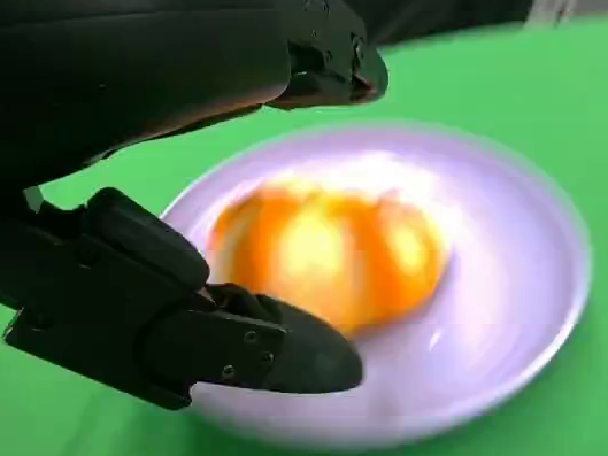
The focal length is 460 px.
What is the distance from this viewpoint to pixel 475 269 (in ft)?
0.701

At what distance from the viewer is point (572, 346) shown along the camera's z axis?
6.97 inches

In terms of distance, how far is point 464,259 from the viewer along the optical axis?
0.220 m

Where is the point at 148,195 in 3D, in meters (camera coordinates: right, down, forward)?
(-0.104, -0.022, 0.301)

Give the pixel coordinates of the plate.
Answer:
(512, 271)

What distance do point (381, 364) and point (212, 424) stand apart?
6.9cm

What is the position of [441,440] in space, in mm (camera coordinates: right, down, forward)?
(47, 74, 158)

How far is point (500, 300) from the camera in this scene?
0.198 meters

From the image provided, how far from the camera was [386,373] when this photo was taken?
17.9 centimetres

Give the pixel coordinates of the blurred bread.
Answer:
(328, 254)

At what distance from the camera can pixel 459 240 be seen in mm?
230

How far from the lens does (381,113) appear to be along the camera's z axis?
35.4 centimetres

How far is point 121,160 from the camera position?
347 millimetres
